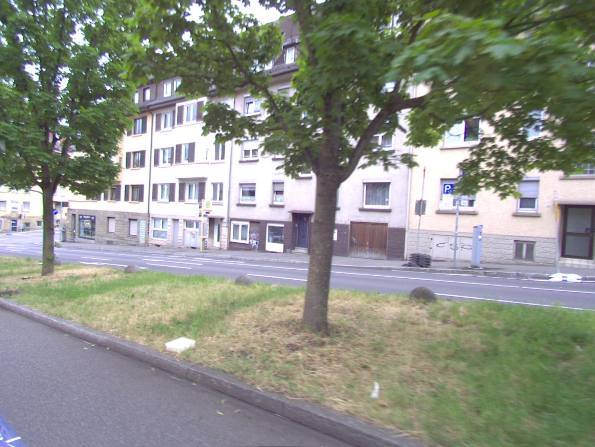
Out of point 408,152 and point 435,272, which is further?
point 435,272

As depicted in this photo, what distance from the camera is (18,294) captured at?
25.1 ft

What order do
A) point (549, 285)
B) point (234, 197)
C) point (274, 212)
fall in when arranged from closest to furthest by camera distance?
point (549, 285)
point (274, 212)
point (234, 197)

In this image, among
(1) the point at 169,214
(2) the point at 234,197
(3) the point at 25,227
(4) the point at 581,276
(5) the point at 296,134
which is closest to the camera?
(5) the point at 296,134

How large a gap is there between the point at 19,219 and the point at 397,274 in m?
73.4

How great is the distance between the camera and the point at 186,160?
98.9 ft

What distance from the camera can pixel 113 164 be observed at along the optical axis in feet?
32.8

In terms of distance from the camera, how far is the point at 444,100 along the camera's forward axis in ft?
8.98

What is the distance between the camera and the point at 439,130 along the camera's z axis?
6.45 m

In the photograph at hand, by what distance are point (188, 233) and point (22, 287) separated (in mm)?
20821

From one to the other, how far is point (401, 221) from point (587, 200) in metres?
7.26

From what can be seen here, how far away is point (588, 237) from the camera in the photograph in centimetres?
1525

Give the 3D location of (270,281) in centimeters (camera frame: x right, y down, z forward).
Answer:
(-80, 163, 1075)

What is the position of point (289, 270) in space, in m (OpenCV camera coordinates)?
(-0.35, 1.78, 14.51)

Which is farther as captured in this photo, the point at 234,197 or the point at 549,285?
the point at 234,197

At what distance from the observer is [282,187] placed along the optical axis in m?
23.7

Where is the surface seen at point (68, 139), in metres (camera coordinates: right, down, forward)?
(-6.11, -2.17, 9.58)

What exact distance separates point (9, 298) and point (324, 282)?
757 centimetres

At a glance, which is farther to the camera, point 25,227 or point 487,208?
point 25,227

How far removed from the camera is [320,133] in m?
4.21

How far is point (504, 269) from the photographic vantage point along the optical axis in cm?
1472

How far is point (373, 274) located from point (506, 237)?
710 cm

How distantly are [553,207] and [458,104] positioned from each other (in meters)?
15.9
